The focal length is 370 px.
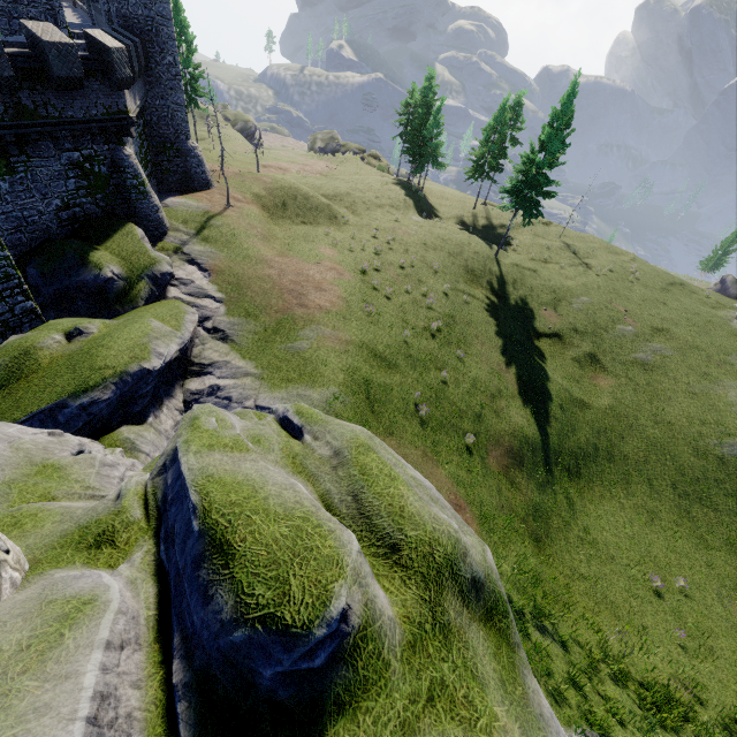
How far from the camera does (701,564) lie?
20688mm

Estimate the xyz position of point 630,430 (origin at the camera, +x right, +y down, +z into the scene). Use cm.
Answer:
(1891, 445, 2659)

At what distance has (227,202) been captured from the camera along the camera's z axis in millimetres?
29609

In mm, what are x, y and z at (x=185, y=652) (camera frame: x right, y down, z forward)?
(-1452, 2258, 2932)

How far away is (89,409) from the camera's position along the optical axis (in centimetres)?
1301

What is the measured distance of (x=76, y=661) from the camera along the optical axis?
261 cm

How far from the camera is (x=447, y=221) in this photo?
47.7 meters

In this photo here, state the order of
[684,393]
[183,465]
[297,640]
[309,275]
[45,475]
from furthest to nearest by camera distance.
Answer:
[684,393]
[309,275]
[45,475]
[183,465]
[297,640]

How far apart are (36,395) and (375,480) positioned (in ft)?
47.1

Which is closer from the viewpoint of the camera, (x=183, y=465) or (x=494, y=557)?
(x=183, y=465)

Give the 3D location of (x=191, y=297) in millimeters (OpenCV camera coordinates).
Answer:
(-10486, -4201, 21859)

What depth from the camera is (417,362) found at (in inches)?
915

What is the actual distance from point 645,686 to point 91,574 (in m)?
19.5

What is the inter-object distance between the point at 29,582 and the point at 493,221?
2184 inches

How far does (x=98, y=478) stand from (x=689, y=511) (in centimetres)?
3060

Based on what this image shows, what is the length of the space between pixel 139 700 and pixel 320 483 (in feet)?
8.49

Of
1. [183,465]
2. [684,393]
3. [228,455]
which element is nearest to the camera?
[183,465]

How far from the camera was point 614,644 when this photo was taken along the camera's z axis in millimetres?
16359

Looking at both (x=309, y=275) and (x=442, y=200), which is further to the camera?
(x=442, y=200)

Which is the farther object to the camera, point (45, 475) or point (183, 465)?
point (45, 475)

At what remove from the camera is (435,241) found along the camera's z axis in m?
37.2

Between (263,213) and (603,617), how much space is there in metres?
35.8

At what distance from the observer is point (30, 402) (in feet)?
41.4
